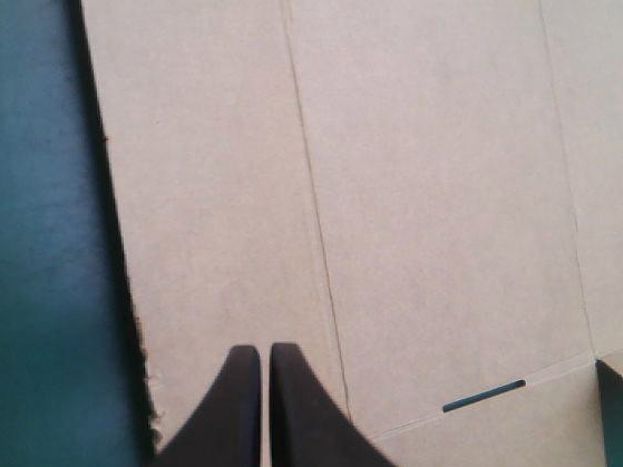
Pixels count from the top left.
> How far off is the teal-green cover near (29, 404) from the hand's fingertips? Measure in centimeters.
roughly 13.6 centimetres
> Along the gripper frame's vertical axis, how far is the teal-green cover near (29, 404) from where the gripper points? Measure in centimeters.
down: 6.4 centimetres
